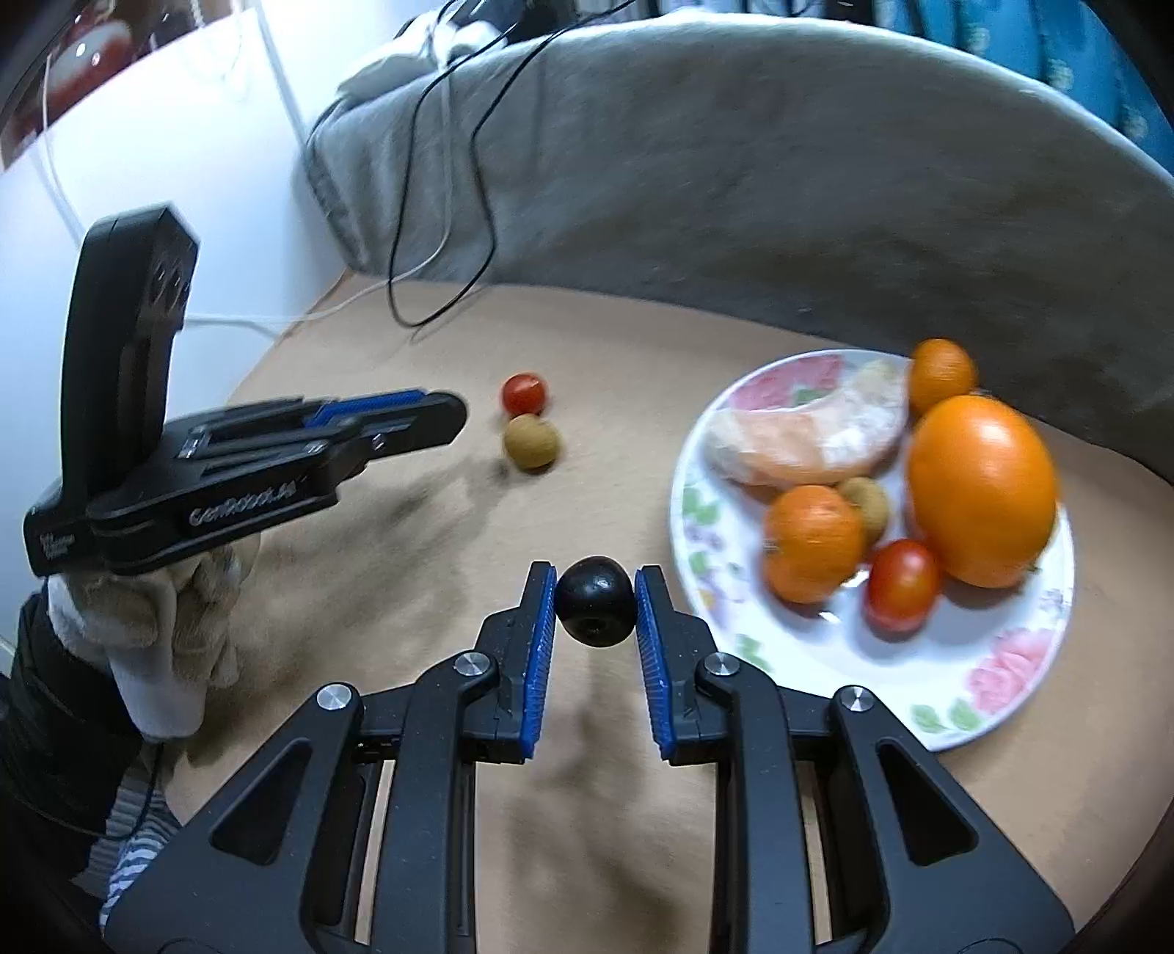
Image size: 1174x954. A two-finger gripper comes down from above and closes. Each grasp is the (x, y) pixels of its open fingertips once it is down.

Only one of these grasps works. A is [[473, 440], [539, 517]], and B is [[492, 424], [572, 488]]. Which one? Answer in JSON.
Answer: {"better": "B", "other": "slips"}

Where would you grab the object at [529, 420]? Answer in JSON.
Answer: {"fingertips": [[514, 484], [551, 420]]}

